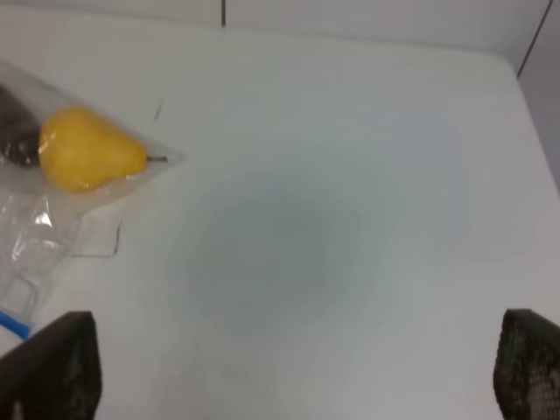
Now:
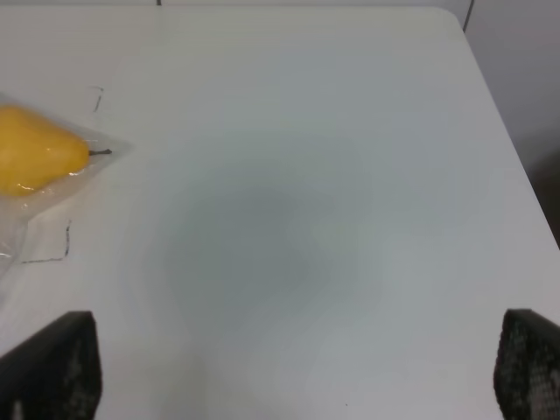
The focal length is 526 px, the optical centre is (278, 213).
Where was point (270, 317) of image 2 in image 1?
[303, 336]
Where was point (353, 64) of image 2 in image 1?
[406, 99]
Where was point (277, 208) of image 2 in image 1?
[319, 231]
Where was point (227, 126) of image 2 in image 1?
[278, 146]
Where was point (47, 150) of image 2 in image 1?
[109, 151]
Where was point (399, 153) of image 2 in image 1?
[445, 191]
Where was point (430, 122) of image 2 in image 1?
[478, 164]
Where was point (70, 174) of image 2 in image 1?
[127, 176]
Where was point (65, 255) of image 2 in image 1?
[113, 253]
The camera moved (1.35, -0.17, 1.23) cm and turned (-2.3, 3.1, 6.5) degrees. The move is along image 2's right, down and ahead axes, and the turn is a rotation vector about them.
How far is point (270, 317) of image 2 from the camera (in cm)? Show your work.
In image 1: (303, 336)
Lens distortion: small
Without the rotation = (303, 336) rotated by (2.3, -3.1, -6.5) degrees = (287, 312)
Parallax in x = 287 - 270 = 17 px
Pixels from centre = 287 - 278 = 9 px
Depth = (focal length * move right - pixels from centre * move ahead) / parallax = (526 * 1.35 - 9 * 1.23) / 17 = (710.1 - 11.07) / 17 = 699.03 / 17 = 41.1 cm
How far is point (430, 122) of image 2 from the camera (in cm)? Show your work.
In image 1: (478, 164)
Lens distortion: small
Without the rotation = (478, 164) rotated by (2.3, -3.1, -6.5) degrees = (439, 123)
Parallax in x = 439 - 430 = 9 px, too small to triangulate
Estimated depth ~ 55.9 cm
